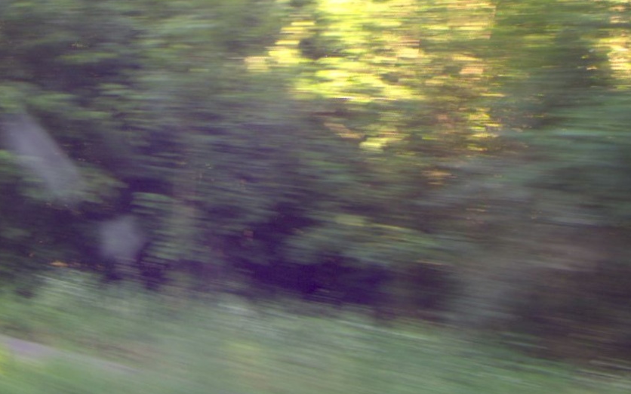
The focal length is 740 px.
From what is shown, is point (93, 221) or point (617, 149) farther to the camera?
point (93, 221)

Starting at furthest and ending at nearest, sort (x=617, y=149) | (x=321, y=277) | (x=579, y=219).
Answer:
(x=321, y=277) > (x=579, y=219) > (x=617, y=149)

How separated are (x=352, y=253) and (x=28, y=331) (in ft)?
16.7

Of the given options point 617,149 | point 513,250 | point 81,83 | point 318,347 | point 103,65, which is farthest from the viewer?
point 81,83

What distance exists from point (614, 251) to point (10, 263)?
33.5 ft

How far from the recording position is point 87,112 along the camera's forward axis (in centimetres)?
1234

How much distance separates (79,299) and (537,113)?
292 inches

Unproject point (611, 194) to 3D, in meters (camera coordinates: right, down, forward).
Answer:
(3.13, -0.01, 8.59)

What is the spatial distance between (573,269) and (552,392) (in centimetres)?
139

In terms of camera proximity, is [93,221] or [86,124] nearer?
[86,124]

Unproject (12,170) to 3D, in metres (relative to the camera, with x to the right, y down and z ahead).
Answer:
(-4.99, -0.44, 11.75)

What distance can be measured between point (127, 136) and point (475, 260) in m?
6.06

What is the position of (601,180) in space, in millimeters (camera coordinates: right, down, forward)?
(3197, -151, 9065)

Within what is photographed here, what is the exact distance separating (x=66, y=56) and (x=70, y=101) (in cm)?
112

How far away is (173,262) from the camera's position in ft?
39.9

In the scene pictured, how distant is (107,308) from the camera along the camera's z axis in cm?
1087

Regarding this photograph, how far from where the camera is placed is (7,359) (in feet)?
24.6

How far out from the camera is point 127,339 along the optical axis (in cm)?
1021

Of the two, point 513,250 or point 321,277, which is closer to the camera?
point 513,250

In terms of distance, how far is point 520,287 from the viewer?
33.9ft

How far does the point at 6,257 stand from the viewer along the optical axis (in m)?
13.5

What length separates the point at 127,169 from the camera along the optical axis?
13.8 m

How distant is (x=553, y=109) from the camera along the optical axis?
10.5 m
